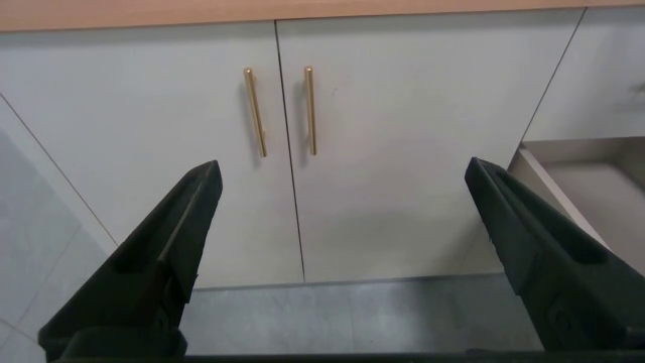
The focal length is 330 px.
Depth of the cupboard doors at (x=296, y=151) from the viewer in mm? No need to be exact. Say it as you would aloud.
five hundred thirty-three millimetres
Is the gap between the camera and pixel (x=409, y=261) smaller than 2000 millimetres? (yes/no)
yes
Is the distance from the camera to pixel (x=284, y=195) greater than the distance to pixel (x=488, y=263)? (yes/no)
no
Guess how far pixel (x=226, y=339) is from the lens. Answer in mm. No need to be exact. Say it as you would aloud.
eight hundred thirty-seven millimetres
